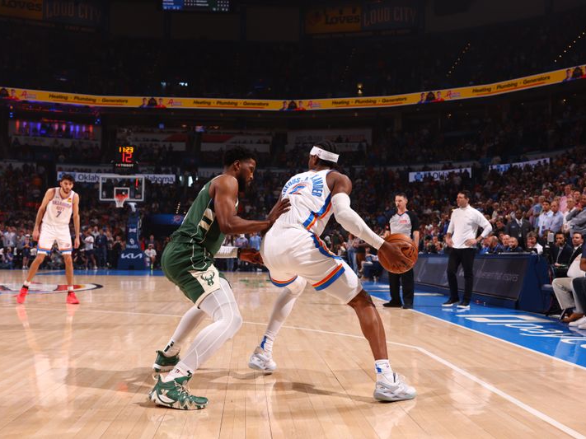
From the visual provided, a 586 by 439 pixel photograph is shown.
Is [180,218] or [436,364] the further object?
[180,218]

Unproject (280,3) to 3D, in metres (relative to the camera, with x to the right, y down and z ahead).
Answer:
(-0.84, -14.65, 38.23)

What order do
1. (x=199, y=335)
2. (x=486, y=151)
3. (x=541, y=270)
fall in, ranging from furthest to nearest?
1. (x=486, y=151)
2. (x=541, y=270)
3. (x=199, y=335)

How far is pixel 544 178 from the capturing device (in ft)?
71.9

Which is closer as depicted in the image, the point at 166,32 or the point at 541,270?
the point at 541,270

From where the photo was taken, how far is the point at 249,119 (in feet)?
124

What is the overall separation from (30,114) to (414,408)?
37277mm

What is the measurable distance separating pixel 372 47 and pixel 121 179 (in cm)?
1991

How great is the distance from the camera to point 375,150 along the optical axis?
3426 centimetres

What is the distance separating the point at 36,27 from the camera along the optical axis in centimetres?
3606

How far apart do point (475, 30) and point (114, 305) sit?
31.3 meters

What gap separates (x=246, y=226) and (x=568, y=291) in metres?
5.91

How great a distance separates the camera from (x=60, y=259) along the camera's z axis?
24189 mm

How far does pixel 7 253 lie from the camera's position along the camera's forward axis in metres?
23.3

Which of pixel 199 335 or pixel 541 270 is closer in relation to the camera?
pixel 199 335

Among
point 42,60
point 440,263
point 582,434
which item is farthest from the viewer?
point 42,60

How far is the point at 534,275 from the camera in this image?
30.1 feet

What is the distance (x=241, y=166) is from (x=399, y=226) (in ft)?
19.6

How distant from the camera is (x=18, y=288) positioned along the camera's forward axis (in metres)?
12.7

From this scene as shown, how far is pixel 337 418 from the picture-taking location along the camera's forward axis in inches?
132

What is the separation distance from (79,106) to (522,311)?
30.7 metres

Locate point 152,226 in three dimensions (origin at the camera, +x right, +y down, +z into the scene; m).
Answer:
(-7.93, 0.42, 31.98)

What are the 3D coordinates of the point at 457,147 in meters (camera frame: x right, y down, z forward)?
(9.21, -4.07, 31.53)
